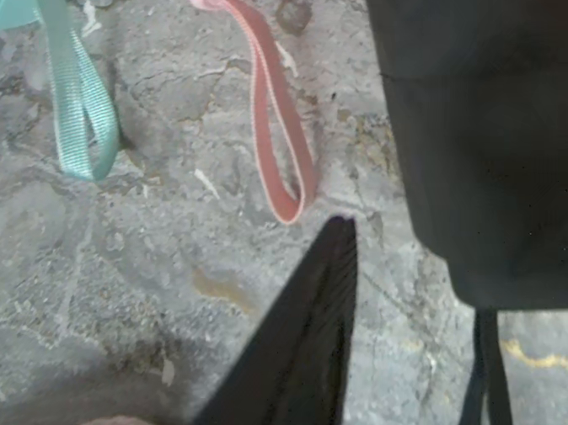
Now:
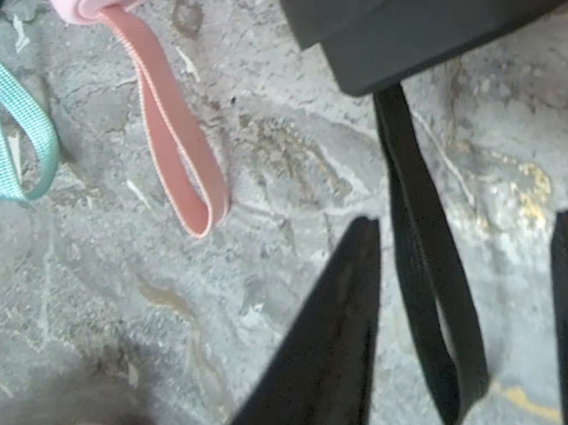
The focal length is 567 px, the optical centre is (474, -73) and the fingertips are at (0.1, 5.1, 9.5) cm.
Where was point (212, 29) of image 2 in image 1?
[319, 28]
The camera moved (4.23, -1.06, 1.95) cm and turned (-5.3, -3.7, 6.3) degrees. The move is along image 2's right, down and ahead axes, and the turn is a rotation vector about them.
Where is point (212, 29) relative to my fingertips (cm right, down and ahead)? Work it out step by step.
In image 1: (319, 28)
Lens distortion: small
Without the rotation = (319, 28) rotated by (5.3, 3.7, -6.3) degrees = (368, -12)
Parallax in x = 368 - 212 = 156 px
Pixels from centre = 368 - 474 = -106 px
Depth = (focal length * move right - pixels from centre * move ahead) / parallax = (567 * 4.23 - (-106) * 1.95) / 156 = (2398.41 - (-206.7)) / 156 = 2605.11 / 156 = 16.7 cm
Right of the camera ~ -7.7 cm
Down from the camera ~ 2.8 cm
From the fingertips = (right, down, depth) - fingertips = (-7.7, 2.8, 16.7) - (0.1, 5.1, 9.5) = (-7.8, -2.3, 7.2) cm
Between the fingers? no
